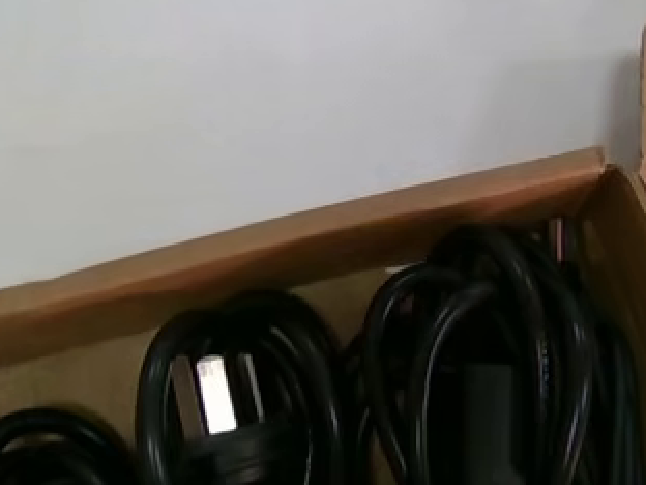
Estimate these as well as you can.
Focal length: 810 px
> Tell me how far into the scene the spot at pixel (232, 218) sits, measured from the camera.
24.6 centimetres
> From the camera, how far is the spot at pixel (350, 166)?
24.9 centimetres
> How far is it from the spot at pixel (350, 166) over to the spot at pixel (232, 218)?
3.8 centimetres
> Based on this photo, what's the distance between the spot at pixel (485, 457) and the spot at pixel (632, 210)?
7.4 centimetres
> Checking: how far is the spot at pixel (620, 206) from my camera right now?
19.9 centimetres
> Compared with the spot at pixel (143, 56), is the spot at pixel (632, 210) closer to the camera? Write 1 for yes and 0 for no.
1
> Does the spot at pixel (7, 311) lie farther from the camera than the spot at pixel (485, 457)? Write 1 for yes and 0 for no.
1
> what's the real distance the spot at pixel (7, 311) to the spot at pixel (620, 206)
14.9 centimetres
